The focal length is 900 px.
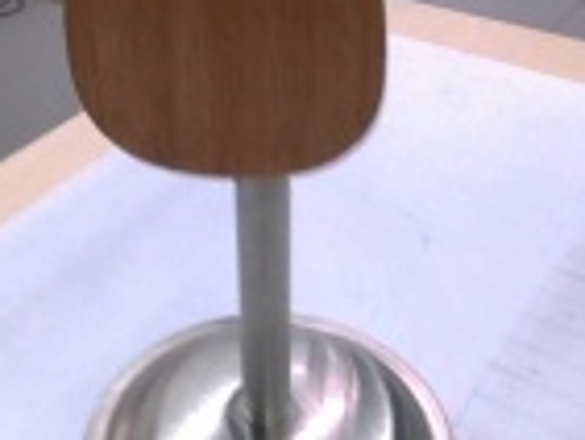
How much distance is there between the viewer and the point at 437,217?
49.5 cm

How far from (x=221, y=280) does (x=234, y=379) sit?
2.94 inches

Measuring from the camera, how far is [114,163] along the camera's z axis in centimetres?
53.5

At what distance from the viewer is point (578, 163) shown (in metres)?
0.540

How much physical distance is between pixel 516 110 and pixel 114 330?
12.15 inches

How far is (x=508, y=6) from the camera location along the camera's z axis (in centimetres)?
229.0

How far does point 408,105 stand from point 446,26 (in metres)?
0.158

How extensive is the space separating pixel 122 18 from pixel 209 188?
324mm

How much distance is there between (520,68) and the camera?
635 millimetres

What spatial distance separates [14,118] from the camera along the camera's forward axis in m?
1.797

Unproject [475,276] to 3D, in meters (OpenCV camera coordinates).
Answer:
(0.088, 0.026, 0.455)

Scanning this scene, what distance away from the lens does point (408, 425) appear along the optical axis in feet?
1.228

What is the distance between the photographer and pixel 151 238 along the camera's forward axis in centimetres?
47.6

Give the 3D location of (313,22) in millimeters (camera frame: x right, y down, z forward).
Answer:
(4, -43, 193)

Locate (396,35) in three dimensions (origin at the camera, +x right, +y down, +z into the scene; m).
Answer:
(0.077, -0.140, 0.678)

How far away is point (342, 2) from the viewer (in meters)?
0.190
